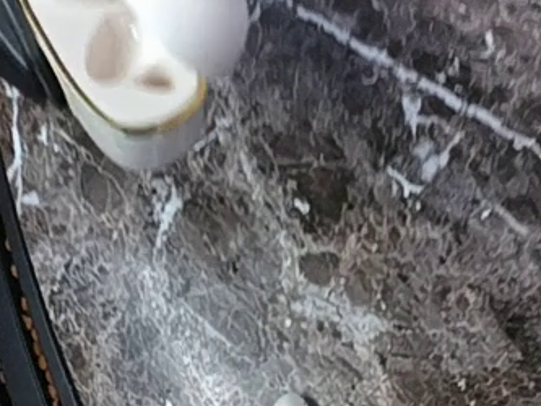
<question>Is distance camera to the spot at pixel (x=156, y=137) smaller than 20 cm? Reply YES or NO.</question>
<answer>YES</answer>
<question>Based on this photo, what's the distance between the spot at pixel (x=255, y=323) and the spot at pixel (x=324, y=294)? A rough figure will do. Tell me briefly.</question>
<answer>About 3 cm.</answer>
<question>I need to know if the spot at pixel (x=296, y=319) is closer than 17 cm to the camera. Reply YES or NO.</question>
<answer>NO</answer>
